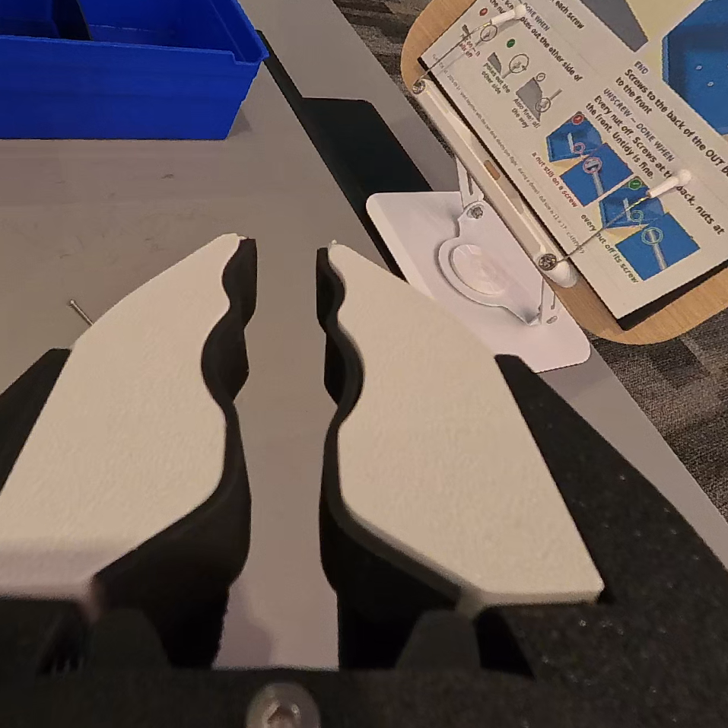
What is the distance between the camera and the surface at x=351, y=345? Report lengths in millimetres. 96 mm.
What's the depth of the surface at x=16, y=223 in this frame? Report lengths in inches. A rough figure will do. 17 in.
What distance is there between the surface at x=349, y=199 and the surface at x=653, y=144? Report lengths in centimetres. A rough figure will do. 28 cm.
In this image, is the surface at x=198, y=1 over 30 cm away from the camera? Yes.
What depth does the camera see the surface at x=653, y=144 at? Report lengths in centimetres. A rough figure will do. 40 cm.
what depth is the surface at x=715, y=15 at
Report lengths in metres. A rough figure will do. 0.38 m.
